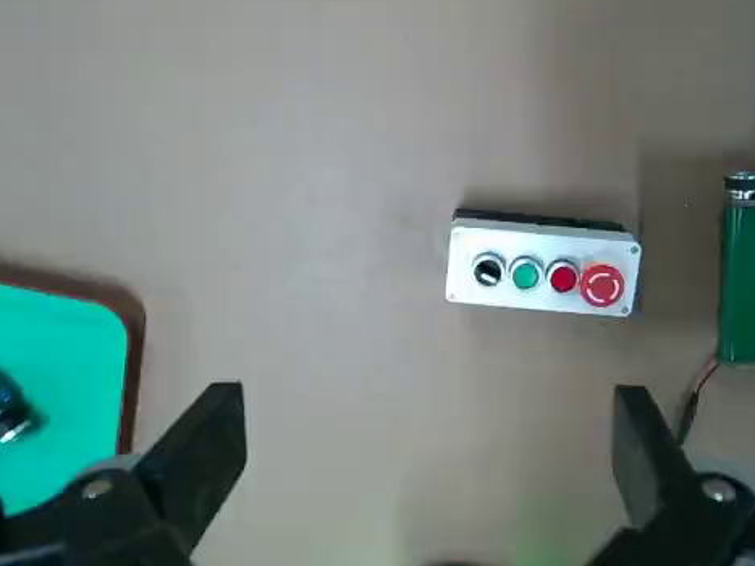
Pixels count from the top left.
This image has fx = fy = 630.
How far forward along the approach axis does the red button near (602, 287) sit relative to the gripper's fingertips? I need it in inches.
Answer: Something like 15 inches.
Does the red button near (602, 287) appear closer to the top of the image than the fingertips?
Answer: Yes.
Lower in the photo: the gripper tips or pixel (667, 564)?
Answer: Pixel (667, 564) is lower in the photo.
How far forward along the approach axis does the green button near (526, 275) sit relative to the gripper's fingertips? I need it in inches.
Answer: Something like 15 inches.
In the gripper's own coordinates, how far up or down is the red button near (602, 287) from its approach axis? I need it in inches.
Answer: The gripper should go 3 inches down.
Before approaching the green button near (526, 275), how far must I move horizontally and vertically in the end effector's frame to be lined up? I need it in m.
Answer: You'd move 0.05 metres right and 0.07 metres down.
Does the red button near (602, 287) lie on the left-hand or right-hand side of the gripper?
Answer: That's right.
